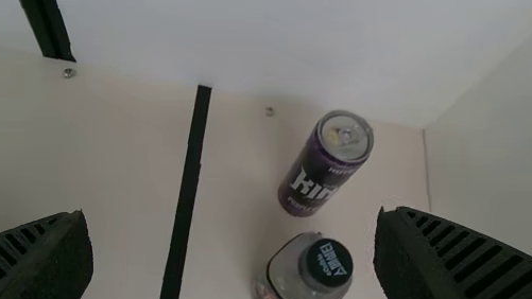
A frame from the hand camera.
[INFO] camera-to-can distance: 38cm
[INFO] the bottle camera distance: 34cm
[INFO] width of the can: 5cm
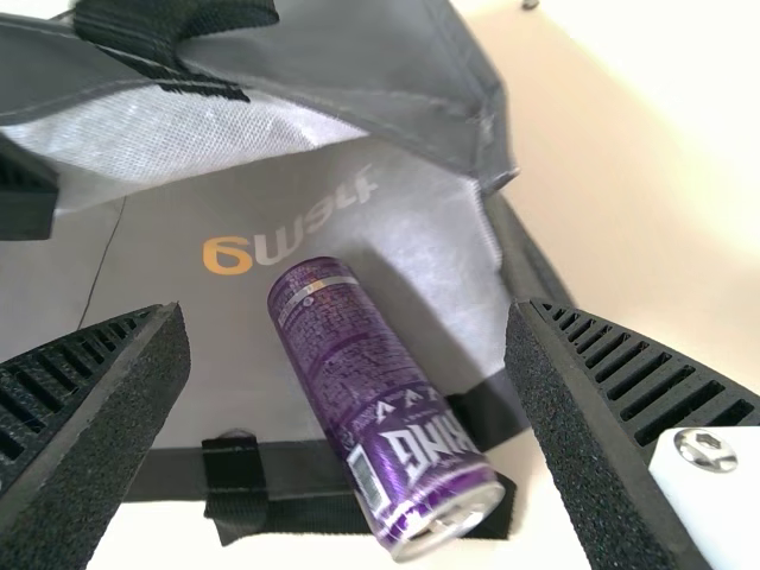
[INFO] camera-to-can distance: 22cm
